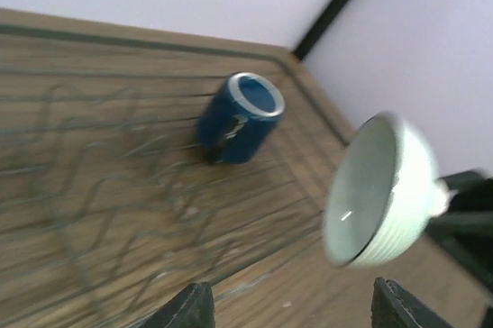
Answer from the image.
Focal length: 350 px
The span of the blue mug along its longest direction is 5 in.
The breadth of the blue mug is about 3 in.
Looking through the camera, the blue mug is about 16 in away.
